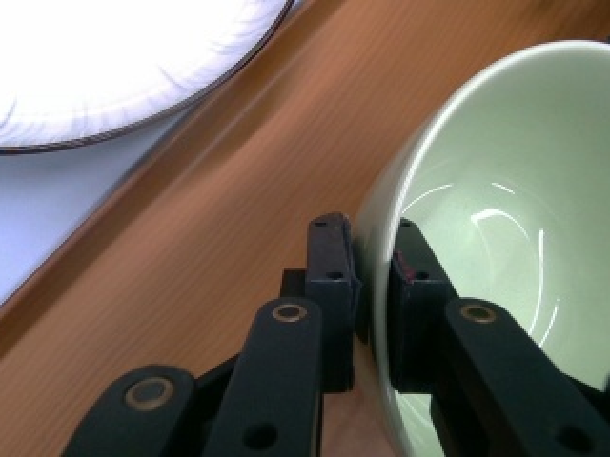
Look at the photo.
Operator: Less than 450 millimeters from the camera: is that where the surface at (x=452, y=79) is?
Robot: Yep.
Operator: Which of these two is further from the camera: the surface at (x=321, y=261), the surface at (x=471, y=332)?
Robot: The surface at (x=321, y=261).
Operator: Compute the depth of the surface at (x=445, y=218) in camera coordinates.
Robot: 178 millimeters.
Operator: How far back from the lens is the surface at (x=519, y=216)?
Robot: 181 millimeters.
